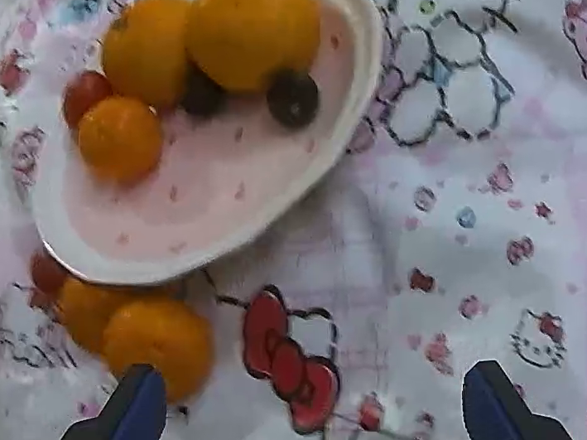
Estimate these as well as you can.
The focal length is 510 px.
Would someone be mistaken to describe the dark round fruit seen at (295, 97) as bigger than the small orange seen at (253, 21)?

yes

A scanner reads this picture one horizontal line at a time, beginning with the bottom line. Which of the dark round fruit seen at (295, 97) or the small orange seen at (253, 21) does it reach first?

the dark round fruit

